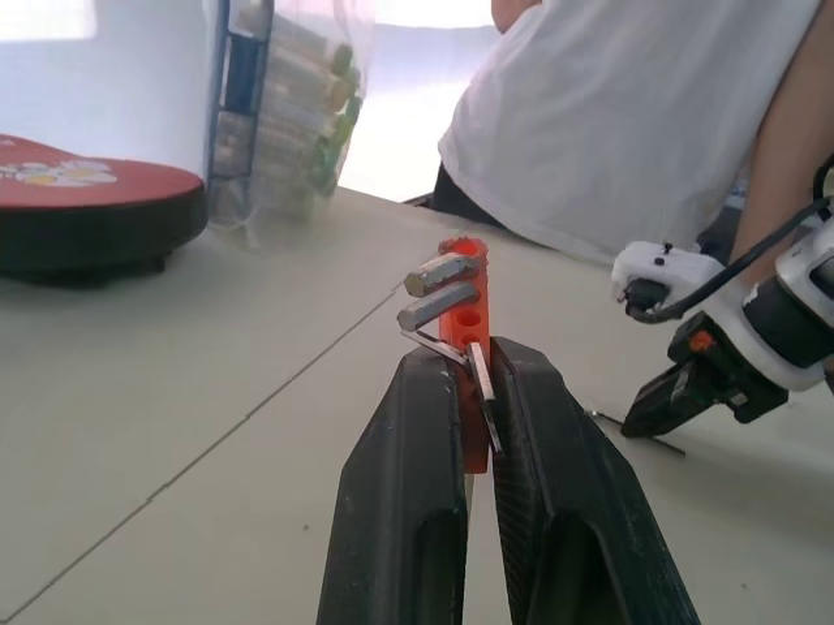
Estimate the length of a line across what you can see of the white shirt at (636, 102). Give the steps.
Physical span ~ 32.9 cm
Endpoints: (503, 38), (745, 154)
Apparent span = sqrt((745 - 503)**2 + (154 - 38)**2) = 268 px
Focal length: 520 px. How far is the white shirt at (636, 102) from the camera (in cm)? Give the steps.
Distance = focal length * physical span / apparent span = 520 * 32.9 / 268 = 63.8 cm
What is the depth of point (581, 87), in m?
0.627
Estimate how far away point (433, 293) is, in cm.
9.2
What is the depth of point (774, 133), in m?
0.578
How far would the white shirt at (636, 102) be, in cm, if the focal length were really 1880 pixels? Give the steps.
Distance = focal length * physical span / apparent span = 1880 * 32.9 / 268 = 230.8 cm
